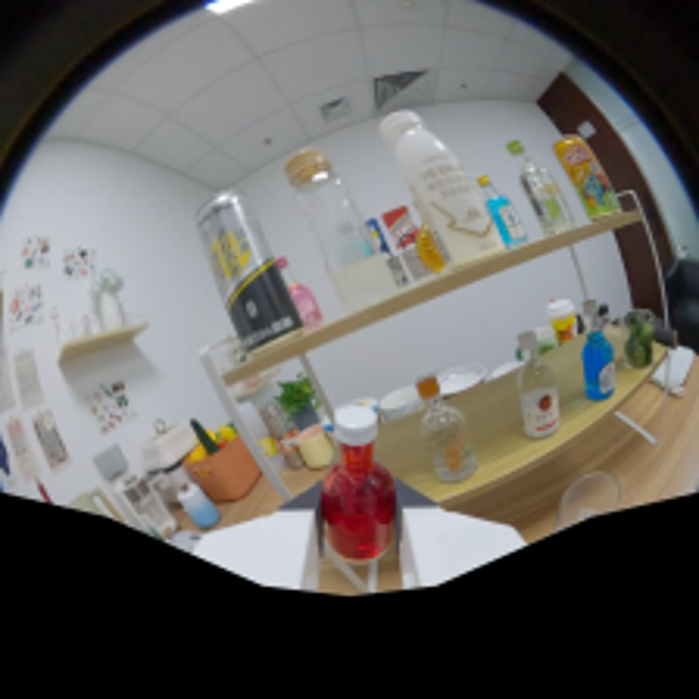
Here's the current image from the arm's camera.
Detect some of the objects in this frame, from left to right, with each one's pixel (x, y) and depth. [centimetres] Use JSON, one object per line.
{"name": "blue bottle", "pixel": [201, 510], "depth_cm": 50.4}
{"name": "orange basket", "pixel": [229, 472], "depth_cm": 60.2}
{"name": "black and silver can", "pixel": [257, 301], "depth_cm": 19.4}
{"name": "green potted plant", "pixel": [298, 397], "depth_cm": 143.7}
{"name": "pink bottle", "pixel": [304, 301], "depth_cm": 31.2}
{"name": "clear glass bottle", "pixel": [360, 276], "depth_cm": 18.9}
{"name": "white bottle", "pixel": [447, 201], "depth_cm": 16.5}
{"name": "clear glass bottle", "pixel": [447, 444], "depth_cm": 19.9}
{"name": "blue bottle", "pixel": [500, 207], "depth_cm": 24.7}
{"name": "clear glass bottle", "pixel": [535, 382], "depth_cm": 18.7}
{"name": "clear glass bottle", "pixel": [538, 182], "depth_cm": 15.3}

